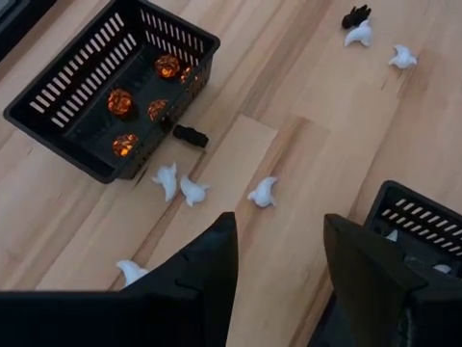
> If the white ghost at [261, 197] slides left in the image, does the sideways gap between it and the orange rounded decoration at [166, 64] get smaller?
yes
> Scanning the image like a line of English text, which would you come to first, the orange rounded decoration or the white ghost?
the orange rounded decoration
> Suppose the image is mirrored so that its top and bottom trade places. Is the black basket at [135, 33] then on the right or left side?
left
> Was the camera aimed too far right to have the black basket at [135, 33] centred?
yes
